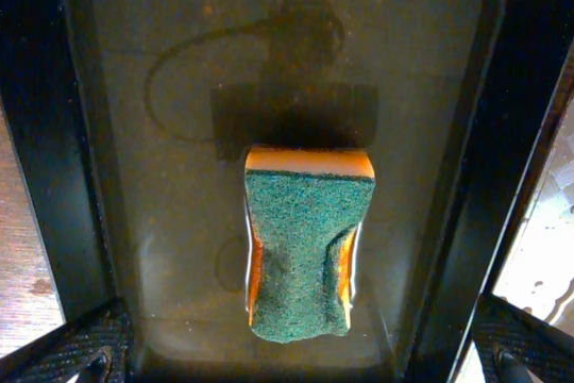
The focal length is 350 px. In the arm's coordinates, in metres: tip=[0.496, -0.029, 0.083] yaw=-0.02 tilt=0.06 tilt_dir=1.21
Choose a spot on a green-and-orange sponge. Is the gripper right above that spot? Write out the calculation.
Green-and-orange sponge: at (303, 255)
Where the gripper would land: (300, 222)
Gap right in the picture ≈ 0.001 m
Gap up in the picture ≈ -0.017 m
Picture right, in the arm's axes = (cos(yaw), sin(yaw)) = (cos(-0.02), sin(-0.02)) = (1.000, -0.020)
Picture up, in the arm's axes = (-sin(yaw), cos(yaw)) = (0.020, 1.000)
Move = gap right × picture right + gap up × picture up = 0.001 × (1.000, -0.020) + (-0.017) × (0.020, 1.000) = (0.001, -0.017) m
Goal = tip + move = (0.496, -0.029) + (0.001, -0.017) = (0.497, -0.046) m
Length of the move = √(0.001² + (-0.017)²) = 0.017 m
Lined up (within 0.02 m)? 0.017 < 0.02, so yes
